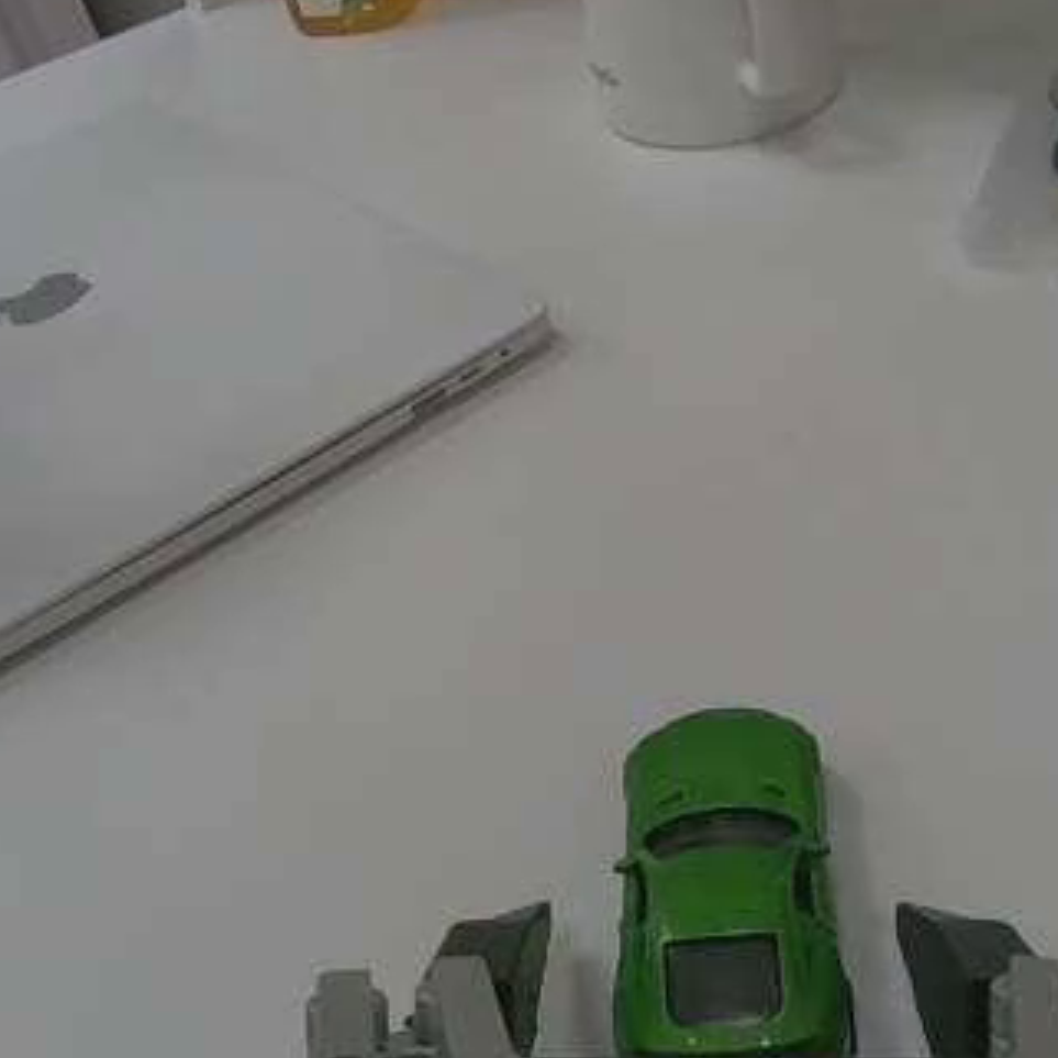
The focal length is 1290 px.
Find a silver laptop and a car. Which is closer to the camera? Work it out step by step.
Silver laptop: at (31, 380), depth ≈ 37.2 cm
Car: at (726, 891), depth ≈ 19.9 cm
Comparison: 19.9 < 37.2
Closer: car
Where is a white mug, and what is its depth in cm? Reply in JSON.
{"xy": [713, 41], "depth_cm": 41.1}
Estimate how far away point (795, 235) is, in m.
0.384
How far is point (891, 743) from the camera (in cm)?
24.4
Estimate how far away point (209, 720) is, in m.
0.276
